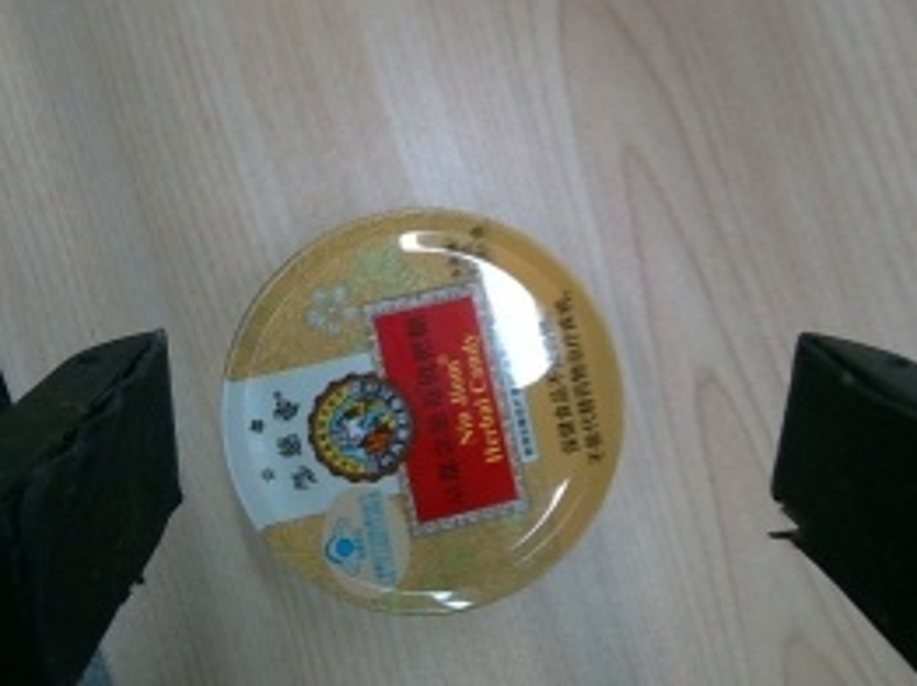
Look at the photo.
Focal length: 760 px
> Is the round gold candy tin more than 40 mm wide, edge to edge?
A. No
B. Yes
B.
